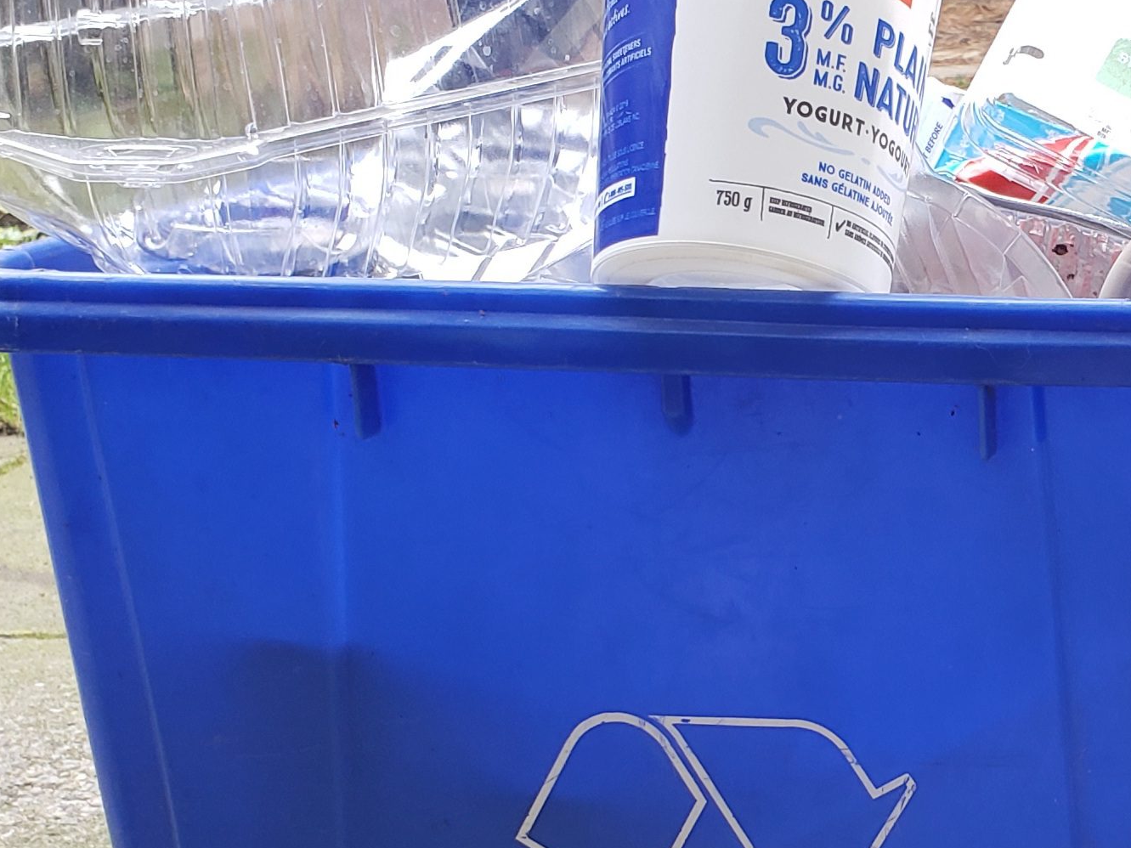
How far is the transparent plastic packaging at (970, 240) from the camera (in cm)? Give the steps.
Edge pixels: (891, 289), (1069, 290)
True size ≈ 13.0 cm
Size in the image = √((1069 - 891)² + (290 - 289)²) = 178 px
Focal length ≈ 2150 px
Depth = focal length · true size / size in the image = 2150 · 13.0 / 178 = 157.0 cm
